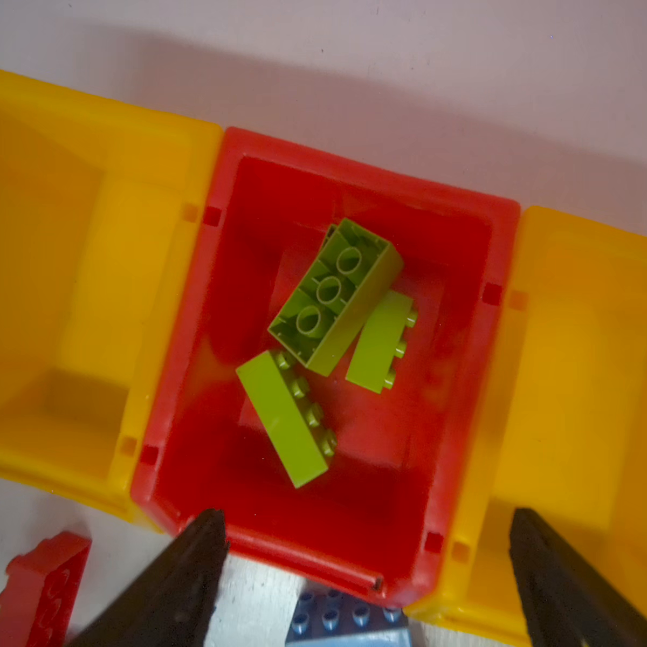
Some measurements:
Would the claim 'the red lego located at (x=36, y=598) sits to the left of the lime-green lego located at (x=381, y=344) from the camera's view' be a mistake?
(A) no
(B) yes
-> (A)
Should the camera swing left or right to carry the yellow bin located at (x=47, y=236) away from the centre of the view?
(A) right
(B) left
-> (A)
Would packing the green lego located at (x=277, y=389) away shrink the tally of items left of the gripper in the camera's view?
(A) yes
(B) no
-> (A)
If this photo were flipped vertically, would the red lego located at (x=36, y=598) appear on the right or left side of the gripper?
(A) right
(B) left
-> (B)
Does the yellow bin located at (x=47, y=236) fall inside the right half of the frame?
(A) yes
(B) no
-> (B)
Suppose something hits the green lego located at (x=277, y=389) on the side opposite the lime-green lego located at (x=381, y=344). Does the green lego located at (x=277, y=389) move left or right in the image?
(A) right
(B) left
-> (A)
